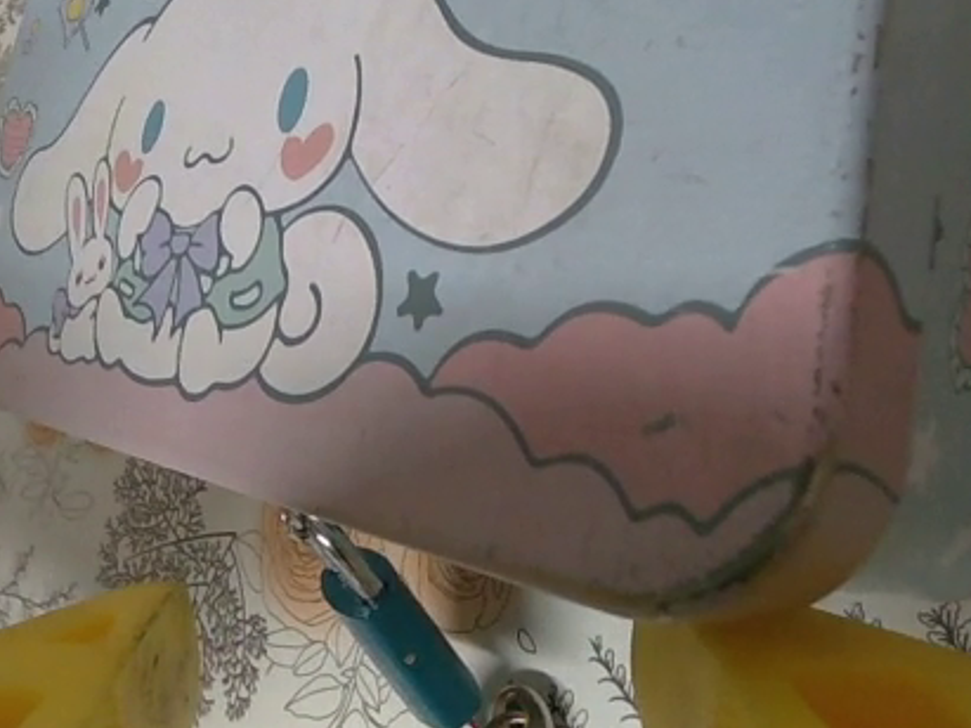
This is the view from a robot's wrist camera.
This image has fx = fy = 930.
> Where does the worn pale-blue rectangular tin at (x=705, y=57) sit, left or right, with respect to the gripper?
Right, as far as I can tell.
